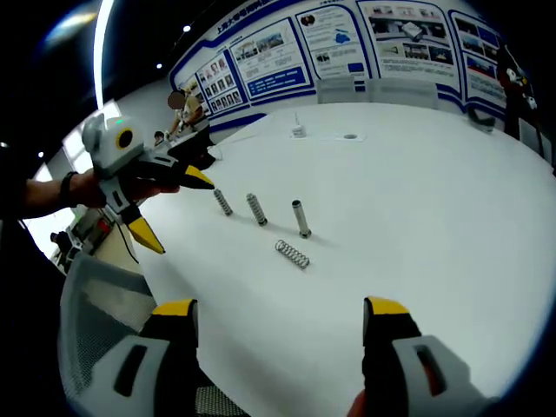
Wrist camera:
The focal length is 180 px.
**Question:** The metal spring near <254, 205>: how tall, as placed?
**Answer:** 54 mm

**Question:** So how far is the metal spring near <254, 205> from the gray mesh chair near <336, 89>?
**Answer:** 1944 mm

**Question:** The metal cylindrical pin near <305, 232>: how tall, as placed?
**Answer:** 56 mm

